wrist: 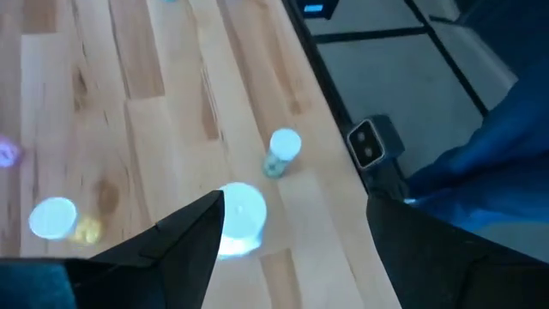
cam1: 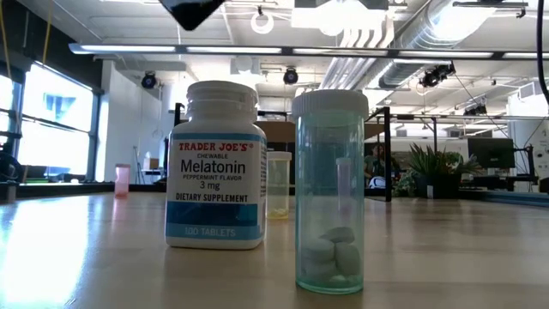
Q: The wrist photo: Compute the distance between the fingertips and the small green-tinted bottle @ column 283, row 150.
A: around 0.130 m
